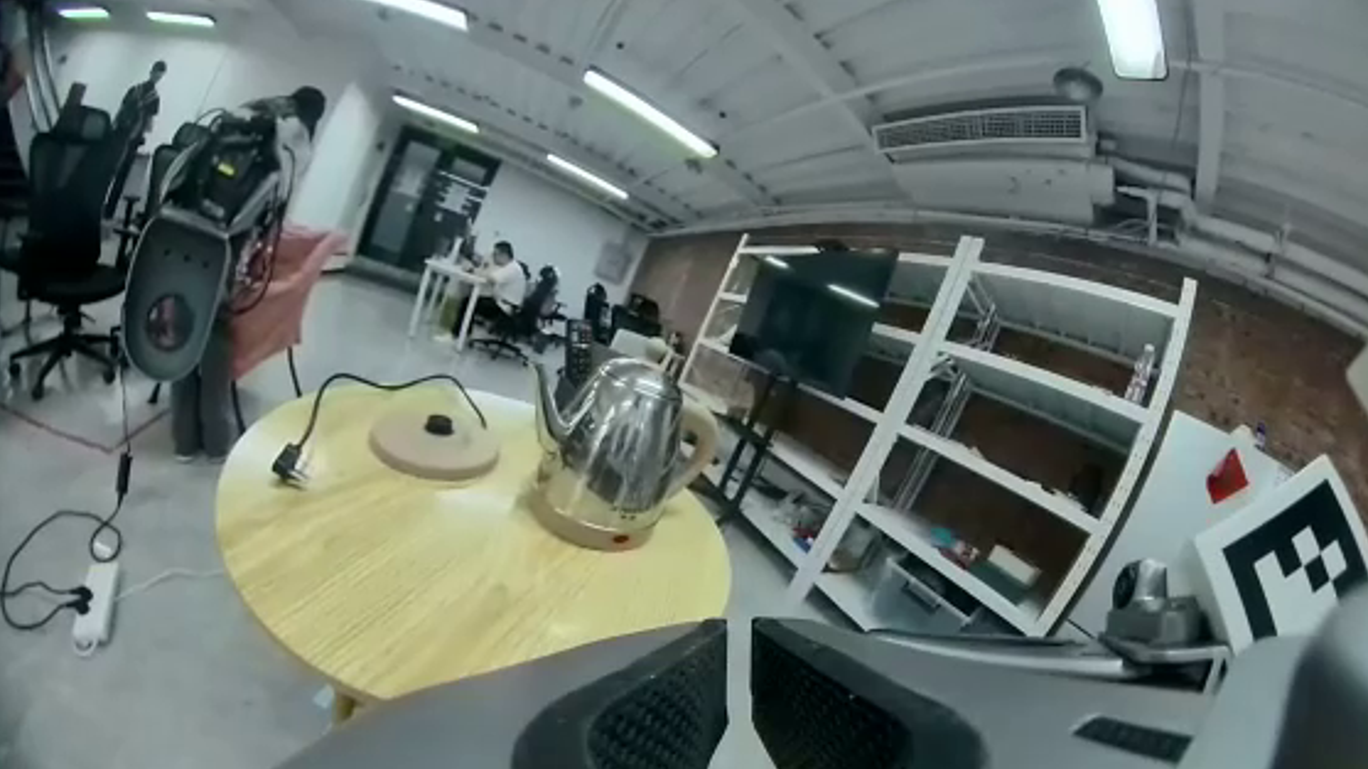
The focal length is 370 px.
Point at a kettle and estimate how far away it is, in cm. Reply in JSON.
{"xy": [612, 468], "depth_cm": 36.7}
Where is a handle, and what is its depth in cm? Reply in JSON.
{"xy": [698, 421], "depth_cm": 45.9}
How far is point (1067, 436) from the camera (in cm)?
152.7
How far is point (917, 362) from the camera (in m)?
1.605
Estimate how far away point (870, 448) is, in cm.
172.0
